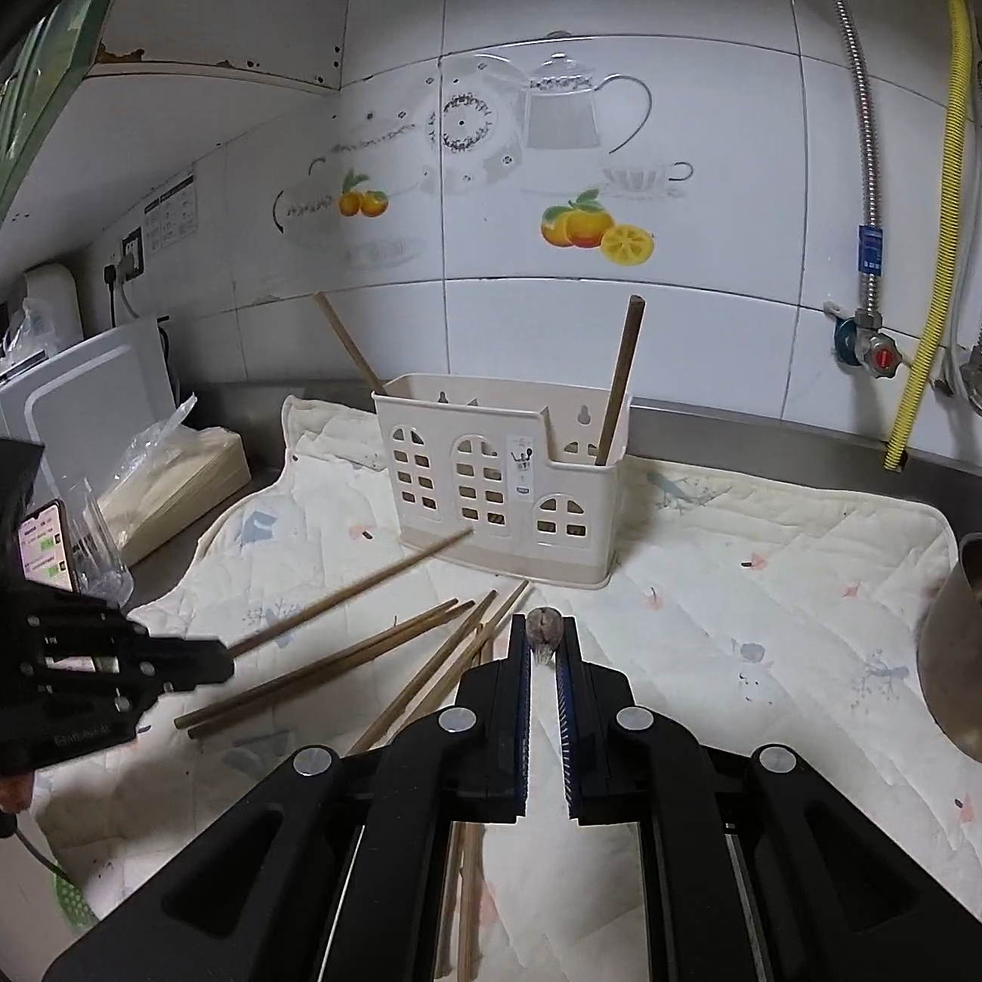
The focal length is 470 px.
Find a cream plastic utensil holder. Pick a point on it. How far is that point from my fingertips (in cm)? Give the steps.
Where the fingertips would meet: at (540, 642), depth ≈ 12.9 cm
Cream plastic utensil holder: at (498, 458), depth ≈ 32.2 cm
Ahead = object depth - fingertip depth = 32.2 - 12.9 = 19.3 cm
Right of the fingertips ≈ -2.8 cm
Down from the fingertips ≈ -7.5 cm
Distance = √(ahead² + right² + down²) = √(19.3² + (-2.8)² + (-7.5)²) = 20.9 cm
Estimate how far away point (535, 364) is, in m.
0.430
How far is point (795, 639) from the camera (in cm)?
30.5
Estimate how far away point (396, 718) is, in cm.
26.0
